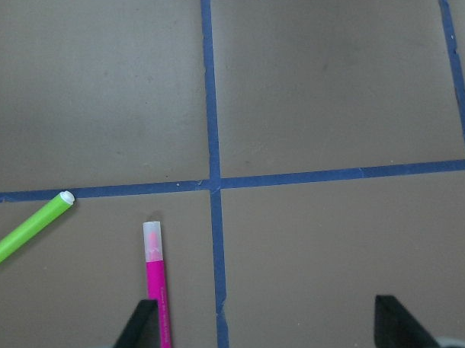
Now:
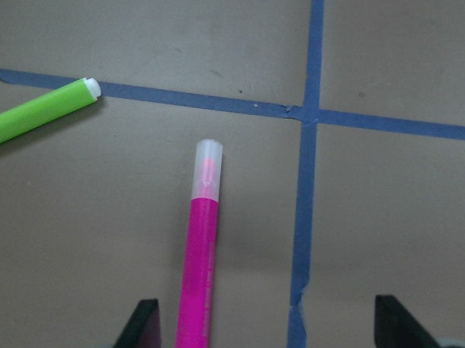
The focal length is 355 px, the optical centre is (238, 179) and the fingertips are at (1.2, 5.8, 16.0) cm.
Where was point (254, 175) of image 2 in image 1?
[184, 235]
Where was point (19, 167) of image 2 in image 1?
[37, 258]
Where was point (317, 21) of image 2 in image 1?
[212, 108]
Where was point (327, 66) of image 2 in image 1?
[222, 144]
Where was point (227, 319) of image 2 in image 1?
[180, 328]
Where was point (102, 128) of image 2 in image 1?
[80, 222]
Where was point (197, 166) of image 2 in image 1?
[145, 240]
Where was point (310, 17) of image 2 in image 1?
[206, 106]
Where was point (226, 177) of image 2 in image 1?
[167, 239]
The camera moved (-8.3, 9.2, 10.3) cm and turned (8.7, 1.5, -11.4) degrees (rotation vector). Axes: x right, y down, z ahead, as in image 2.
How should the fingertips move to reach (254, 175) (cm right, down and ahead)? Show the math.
In image 1: (184, 235)
Lens distortion: small
Without the rotation = (184, 235) rotated by (-8.7, -1.5, 11.4) degrees = (157, 279)
Parallax in y = 279 - 175 = 104 px
Pixels from centre = 279 - 179 = 100 px
Depth = (focal length · move down - pixels from centre · move ahead) / parallax = (355 · 9.2 - 100 · 10.3) / 104 = (3266 - 1030) / 104 = 2236 / 104 = 21.5 cm
Right of the camera = (x - centre x) · depth / focal length = (254 - 238) · 21.5 / 355 = 1.0 cm
Down from the camera = (y - centre y) · depth / focal length = (175 - 179) · 21.5 / 355 = -0.2 cm
Offset = (right, down, depth) - fingertips = (1.0, -0.2, 21.5) - (1.2, 5.8, 16.0) = (-0.2, -6.0, 5.5) cm
Between the fingers? no
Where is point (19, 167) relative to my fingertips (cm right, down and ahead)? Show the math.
In image 1: (37, 258)
Lens distortion: small
Without the rotation = (37, 258) rotated by (-8.7, -1.5, 11.4) degrees = (-1, 273)
Parallax in y = 273 - 167 = 106 px
Pixels from centre = 273 - 179 = 94 px
Depth = (focal length · move down - pixels from centre · move ahead) / parallax = (355 · 9.2 - 94 · 10.3) / 106 = (3266 - 968.2) / 106 = 2297.8 / 106 = 21.7 cm
Right of the camera = (x - centre x) · depth / focal length = (19 - 238) · 21.7 / 355 = -13.4 cm
Down from the camera = (y - centre y) · depth / focal length = (167 - 179) · 21.7 / 355 = -0.7 cm
Offset = (right, down, depth) - fingertips = (-13.4, -0.7, 21.7) - (1.2, 5.8, 16.0) = (-14.6, -6.5, 5.7) cm
Between the fingers? no
